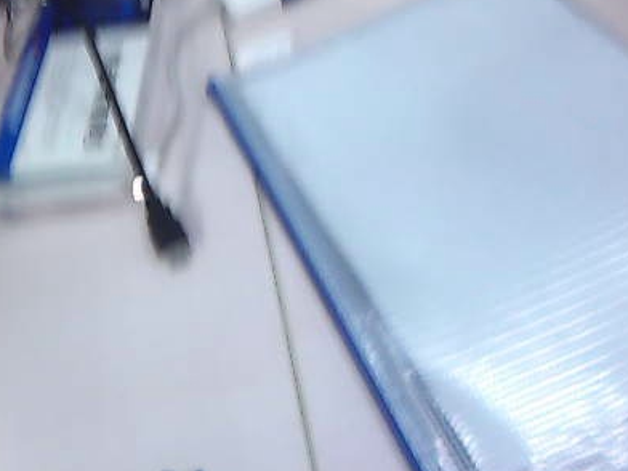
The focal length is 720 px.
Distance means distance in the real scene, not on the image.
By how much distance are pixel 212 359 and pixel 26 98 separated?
0.773 feet

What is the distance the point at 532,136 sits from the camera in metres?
0.431

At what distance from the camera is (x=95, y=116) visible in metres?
0.458

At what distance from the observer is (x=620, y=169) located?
411 mm

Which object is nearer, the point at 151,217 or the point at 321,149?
the point at 151,217

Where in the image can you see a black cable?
(124, 135)

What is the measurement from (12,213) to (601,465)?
1.161 ft

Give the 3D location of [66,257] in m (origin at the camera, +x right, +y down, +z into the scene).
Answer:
(-0.147, 0.013, 0.423)

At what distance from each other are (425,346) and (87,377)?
0.174m

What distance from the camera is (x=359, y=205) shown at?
0.418m

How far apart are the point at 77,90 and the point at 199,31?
0.351ft

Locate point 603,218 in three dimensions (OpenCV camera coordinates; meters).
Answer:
(0.149, -0.009, 0.393)

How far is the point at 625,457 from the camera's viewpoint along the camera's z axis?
324 mm

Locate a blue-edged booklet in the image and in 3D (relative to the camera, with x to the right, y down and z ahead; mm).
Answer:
[71,103], at (-161, -88, 469)

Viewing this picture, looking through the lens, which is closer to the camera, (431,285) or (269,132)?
(431,285)

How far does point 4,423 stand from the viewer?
1.198 ft

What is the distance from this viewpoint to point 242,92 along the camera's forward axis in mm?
486

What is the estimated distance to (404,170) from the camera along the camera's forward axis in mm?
429

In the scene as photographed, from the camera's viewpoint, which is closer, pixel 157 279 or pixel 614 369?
pixel 614 369
